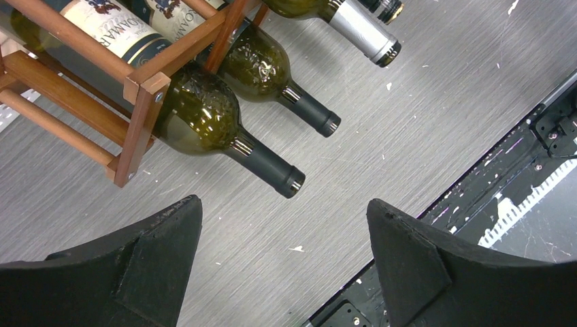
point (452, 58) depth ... 44.7 centimeters
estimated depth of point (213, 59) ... 26.7 centimeters
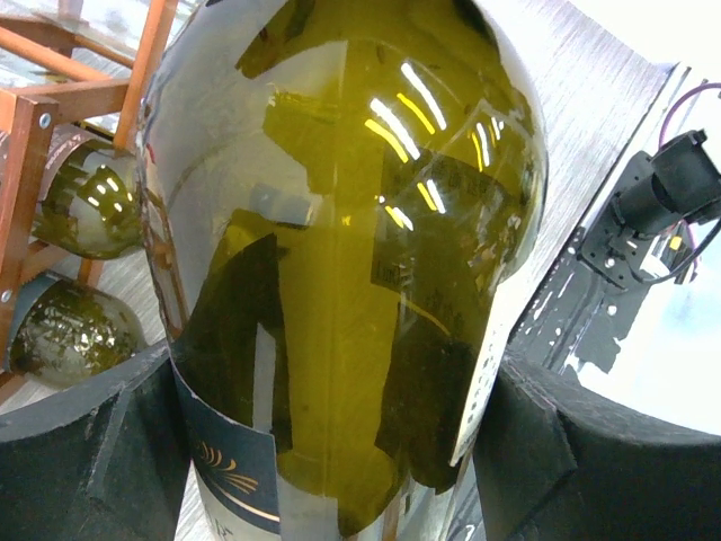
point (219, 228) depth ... 7.0 centimeters
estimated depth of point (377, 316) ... 7.2 centimeters
